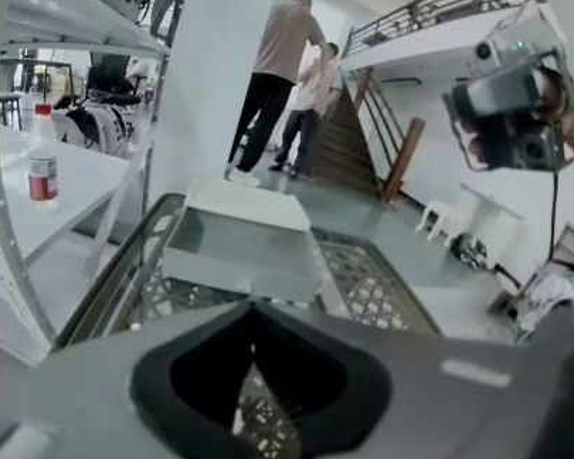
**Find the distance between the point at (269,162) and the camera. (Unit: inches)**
104.0 inches

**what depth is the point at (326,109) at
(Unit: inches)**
84.5 inches

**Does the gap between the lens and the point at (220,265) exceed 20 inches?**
no

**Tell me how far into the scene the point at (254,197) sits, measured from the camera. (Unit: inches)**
17.9 inches

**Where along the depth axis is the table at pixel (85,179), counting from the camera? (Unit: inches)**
16.0 inches

